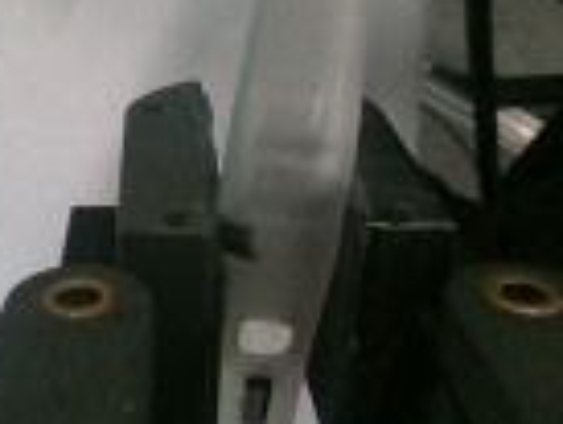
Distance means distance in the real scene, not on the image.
[request] How far from the spot at 552,298 is the spot at 67,170? A rough figure will do.
[reply] Approximately 8 inches.
[request] Along the optical axis, what's the offset from the spot at 536,294 to the spot at 67,170? A rough figure will do.
[reply] 7 inches farther.
[request] Where along the depth axis is the spot at 195,63, counting from the camera? A rough figure will do.
[reply] Its depth is about 12 inches.
[request] I want to know how far the spot at 552,298 is from the camera. A rough figure will do.
[reply] 3 inches from the camera.
[request] What's the camera depth reading for the spot at 396,331? A rough figure will do.
[reply] I'd estimate 3 inches.
[request] I need the actual distance from the spot at 371,179 to the spot at 195,63, not the on-screen one. A rough figure will do.
[reply] Looks like 9 inches.
